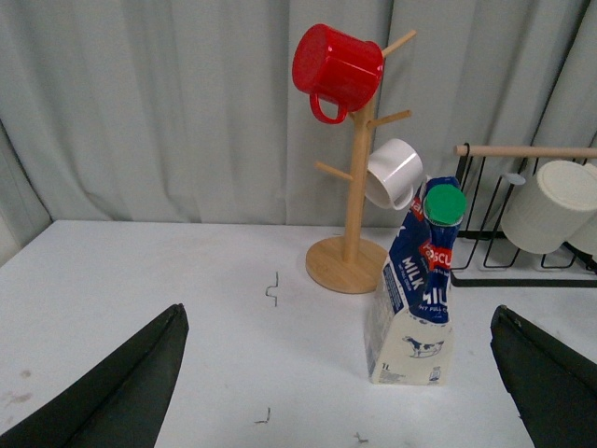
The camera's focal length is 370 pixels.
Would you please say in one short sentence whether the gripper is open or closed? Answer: The gripper is open, with its two dark fingers spread wide apart.
Is the milk located at (420, 293) more remote from the camera than the point at (590, 285)? Answer: No
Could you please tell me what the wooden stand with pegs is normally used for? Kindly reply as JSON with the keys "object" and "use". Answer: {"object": "wooden stand with pegs", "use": "hanging and storing mugs"}
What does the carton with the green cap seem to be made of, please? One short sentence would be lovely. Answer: It seems to be made of cardboard, with a plastic cap.
